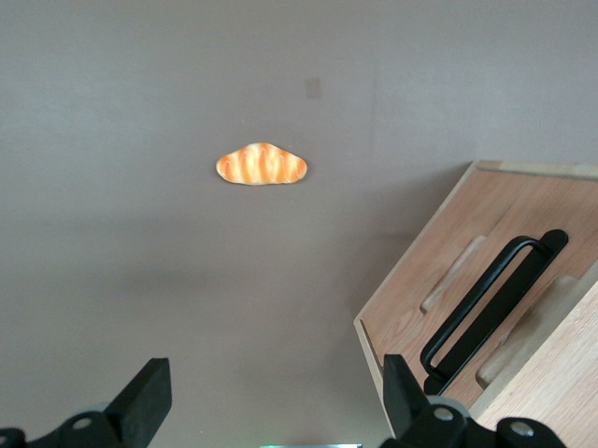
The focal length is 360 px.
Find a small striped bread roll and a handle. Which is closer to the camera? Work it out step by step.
Small striped bread roll: pixel (262, 166), depth: about 53.4 cm
Handle: pixel (486, 308), depth: about 35.9 cm
Depths: 35.9 < 53.4
Closer: handle
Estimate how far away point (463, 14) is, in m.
0.53
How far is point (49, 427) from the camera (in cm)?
65.0
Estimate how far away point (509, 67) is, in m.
0.55
